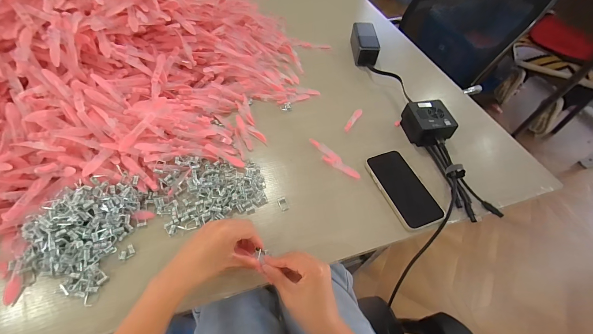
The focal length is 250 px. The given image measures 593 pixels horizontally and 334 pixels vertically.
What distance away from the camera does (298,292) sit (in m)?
0.300

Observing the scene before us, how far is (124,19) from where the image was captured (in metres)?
0.453

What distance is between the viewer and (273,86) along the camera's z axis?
1.870 feet

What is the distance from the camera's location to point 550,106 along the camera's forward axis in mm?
1278

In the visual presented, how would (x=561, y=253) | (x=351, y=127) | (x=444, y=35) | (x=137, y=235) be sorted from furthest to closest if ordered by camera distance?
1. (x=444, y=35)
2. (x=561, y=253)
3. (x=351, y=127)
4. (x=137, y=235)

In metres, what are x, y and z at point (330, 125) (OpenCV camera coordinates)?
(0.070, -0.086, 0.523)

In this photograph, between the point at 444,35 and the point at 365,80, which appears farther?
the point at 444,35

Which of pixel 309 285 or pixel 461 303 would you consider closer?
pixel 309 285

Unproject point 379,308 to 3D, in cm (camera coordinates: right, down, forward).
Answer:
(19.5, 33.3, 59.2)

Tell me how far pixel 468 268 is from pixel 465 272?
0.025 m

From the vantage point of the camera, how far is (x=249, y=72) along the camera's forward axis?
0.571 meters

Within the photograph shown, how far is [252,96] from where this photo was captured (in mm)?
556

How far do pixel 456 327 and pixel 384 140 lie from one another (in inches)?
13.76

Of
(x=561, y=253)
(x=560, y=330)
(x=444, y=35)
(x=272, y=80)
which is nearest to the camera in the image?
(x=272, y=80)

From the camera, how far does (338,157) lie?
0.472 metres

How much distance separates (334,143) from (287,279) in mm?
274

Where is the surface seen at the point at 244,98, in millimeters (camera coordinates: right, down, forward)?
(-112, -147, 542)

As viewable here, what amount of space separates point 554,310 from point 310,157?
1.304m

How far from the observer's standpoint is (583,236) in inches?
48.45

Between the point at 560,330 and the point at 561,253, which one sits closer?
the point at 560,330

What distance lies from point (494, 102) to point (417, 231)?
5.484 ft

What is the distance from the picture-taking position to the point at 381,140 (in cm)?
50.0

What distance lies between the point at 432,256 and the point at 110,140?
1.164 metres
